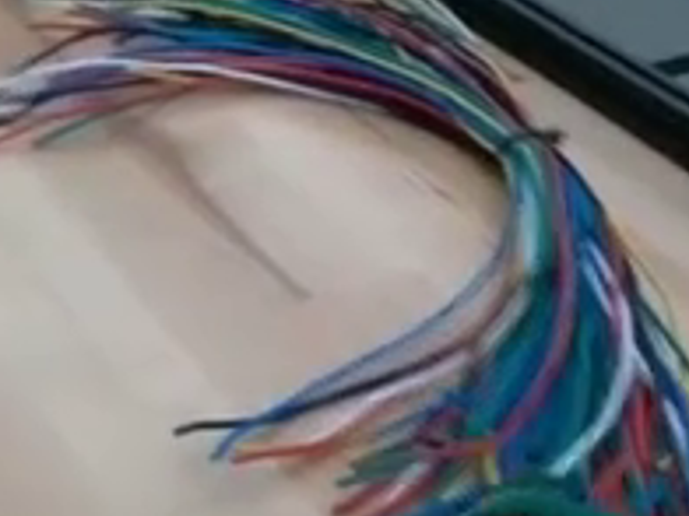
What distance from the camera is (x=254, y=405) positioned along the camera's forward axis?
31.1cm

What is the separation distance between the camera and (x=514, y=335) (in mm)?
328

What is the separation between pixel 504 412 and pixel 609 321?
2.07 inches

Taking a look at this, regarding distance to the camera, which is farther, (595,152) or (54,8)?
(54,8)

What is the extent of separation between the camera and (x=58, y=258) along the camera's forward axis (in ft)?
1.173

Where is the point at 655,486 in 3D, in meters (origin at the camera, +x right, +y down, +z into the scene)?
(0.078, 0.058, 0.281)

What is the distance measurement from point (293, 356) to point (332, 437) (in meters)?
0.038

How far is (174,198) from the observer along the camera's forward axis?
0.391 meters

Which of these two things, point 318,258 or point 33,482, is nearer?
point 33,482

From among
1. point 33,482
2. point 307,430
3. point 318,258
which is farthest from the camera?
point 318,258

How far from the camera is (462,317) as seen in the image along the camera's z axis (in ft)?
1.133

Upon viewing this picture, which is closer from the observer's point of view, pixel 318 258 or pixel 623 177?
pixel 318 258

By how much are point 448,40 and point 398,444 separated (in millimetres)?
232

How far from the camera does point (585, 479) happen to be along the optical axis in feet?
0.927

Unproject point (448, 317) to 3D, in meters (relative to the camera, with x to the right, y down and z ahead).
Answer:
(0.031, 0.019, 0.346)

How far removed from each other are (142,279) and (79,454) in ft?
0.253

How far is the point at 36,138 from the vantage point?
413 millimetres

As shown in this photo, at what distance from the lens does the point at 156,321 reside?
33.7cm

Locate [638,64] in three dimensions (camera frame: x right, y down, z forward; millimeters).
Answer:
(121, -78, 479)

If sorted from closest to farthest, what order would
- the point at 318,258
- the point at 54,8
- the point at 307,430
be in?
the point at 307,430 → the point at 318,258 → the point at 54,8

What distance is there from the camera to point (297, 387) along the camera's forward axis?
12.54 inches

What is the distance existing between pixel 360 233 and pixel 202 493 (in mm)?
132
